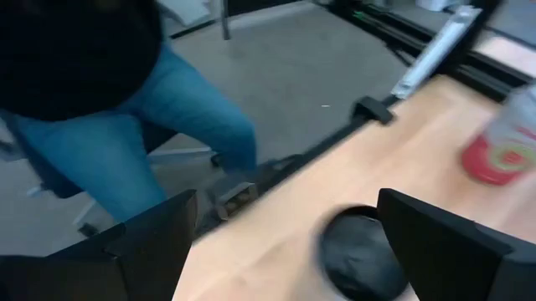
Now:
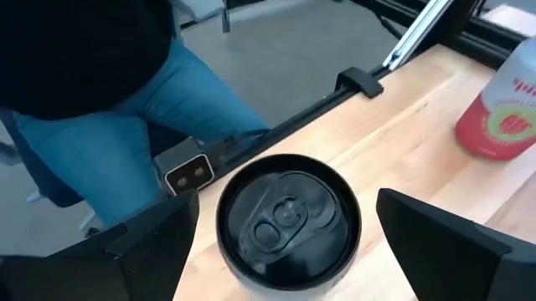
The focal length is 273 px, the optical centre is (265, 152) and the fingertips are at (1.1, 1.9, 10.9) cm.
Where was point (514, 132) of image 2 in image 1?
[512, 164]
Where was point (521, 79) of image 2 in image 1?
[520, 123]
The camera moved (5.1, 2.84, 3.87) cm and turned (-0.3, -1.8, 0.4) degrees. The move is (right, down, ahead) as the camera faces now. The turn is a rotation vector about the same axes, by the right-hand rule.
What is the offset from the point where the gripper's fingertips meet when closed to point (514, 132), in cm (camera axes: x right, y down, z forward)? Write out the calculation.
Match in image 1: (512, 164)
Lens distortion: small
Without the rotation = (512, 164) rotated by (0.3, 1.8, -0.4) degrees = (528, 161)
Disparity in y = 161 - 132 = 29 px
Pixels from centre = 161 - 152 = 9 px
Depth = (focal length * move down - pixels from centre * move ahead) / disparity = (273 * 2.84 - 9 * 3.87) / 29 = (775.32 - 34.83) / 29 = 740.49 / 29 = 25.5 cm
Right of the camera: about 23.5 cm
Down from the camera: about -1.9 cm
From the fingertips = (right, down, depth) - fingertips = (23.5, -1.9, 25.5) - (1.1, 1.9, 10.9) = (22.4, -3.8, 14.6) cm
Would the fingertips close on that exact spot? no
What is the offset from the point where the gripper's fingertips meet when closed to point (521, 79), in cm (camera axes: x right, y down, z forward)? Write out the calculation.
Match in image 1: (520, 123)
Lens distortion: small
Without the rotation = (520, 123) rotated by (0.3, 1.8, -0.4) degrees = (536, 119)
Disparity in y = 119 - 79 = 40 px
Pixels from centre = 119 - 152 = -33 px
Depth = (focal length * move down - pixels from centre * move ahead) / disparity = (273 * 2.84 - (-33) * 3.87) / 40 = (775.32 - (-127.71)) / 40 = 903.03 / 40 = 22.6 cm
Right of the camera: about 21.4 cm
Down from the camera: about -6.2 cm
From the fingertips = (right, down, depth) - fingertips = (21.4, -6.2, 22.6) - (1.1, 1.9, 10.9) = (20.3, -8.1, 11.7) cm
Would the fingertips close on that exact spot? no
